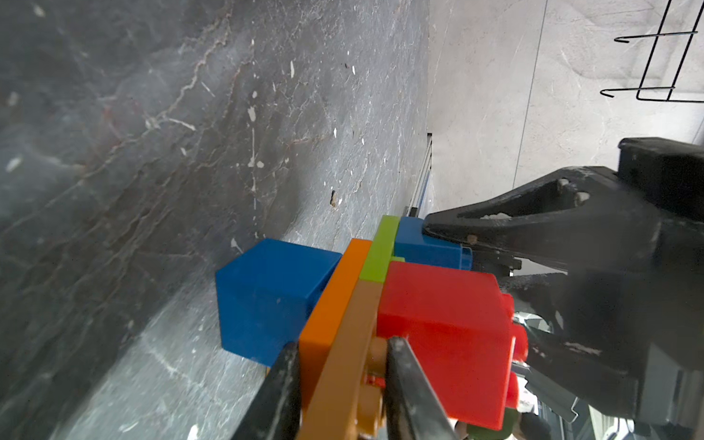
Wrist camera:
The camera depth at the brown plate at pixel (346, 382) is 7 centimetres.
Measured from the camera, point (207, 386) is 12 centimetres away.
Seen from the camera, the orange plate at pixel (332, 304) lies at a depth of 10 centimetres.
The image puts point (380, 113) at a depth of 27 centimetres.
